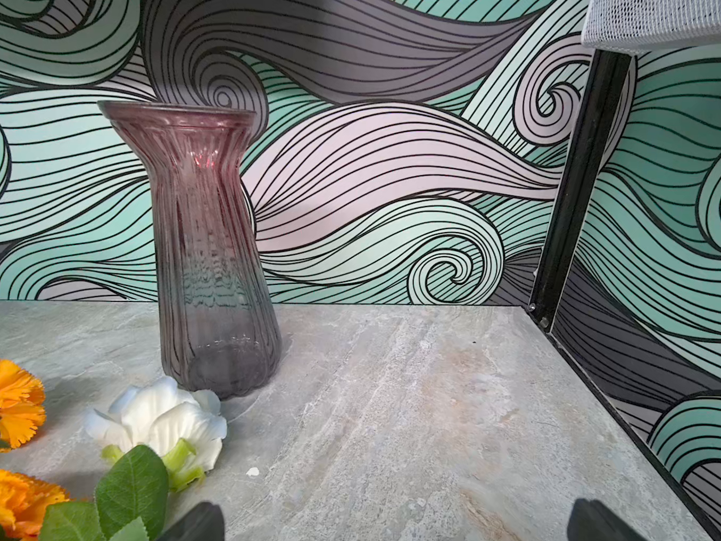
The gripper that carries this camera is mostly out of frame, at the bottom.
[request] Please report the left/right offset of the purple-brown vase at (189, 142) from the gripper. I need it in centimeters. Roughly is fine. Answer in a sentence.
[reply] Measured left/right from the fingertips, the purple-brown vase sits 13 cm left.
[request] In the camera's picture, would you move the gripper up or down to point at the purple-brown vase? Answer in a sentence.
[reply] Per the wrist feed, pointing the jaws at the purple-brown vase needs a move up.
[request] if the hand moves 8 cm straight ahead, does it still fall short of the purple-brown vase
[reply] Yes
